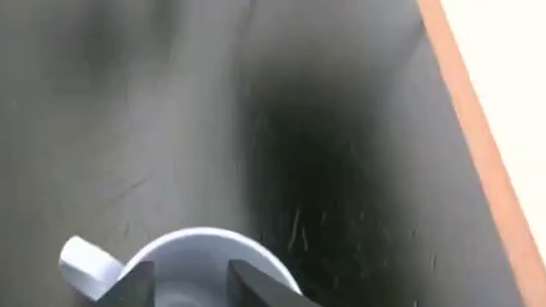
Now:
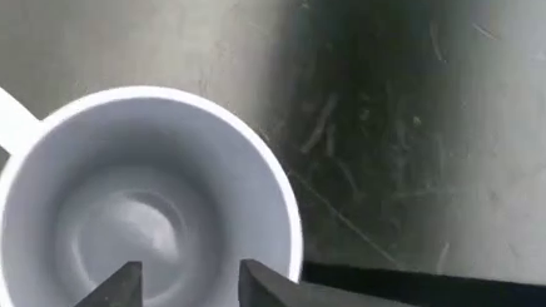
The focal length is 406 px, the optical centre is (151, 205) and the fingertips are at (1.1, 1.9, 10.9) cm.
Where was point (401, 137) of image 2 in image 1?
[353, 227]
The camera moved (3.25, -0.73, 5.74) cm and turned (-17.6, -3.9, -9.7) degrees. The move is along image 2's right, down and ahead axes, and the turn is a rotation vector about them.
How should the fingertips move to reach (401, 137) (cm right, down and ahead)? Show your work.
Match in image 1: (353, 227)
Lens distortion: small
Corrected for the turn = (353, 227) rotated by (17.6, 3.9, 9.7) degrees = (397, 138)
Disparity in x = 397 − 401 = -4 px, too small to triangulate
Depth by eye ≈ 21.2 cm
Right of the camera ≈ 13.2 cm
Down from the camera ≈ -3.6 cm
From the fingertips = (right, down, depth) − fingertips = (13.2, -3.6, 21.2) − (1.1, 1.9, 10.9) = (12.1, -5.5, 10.3) cm
If I closed now, would that point be between the fingertips? no
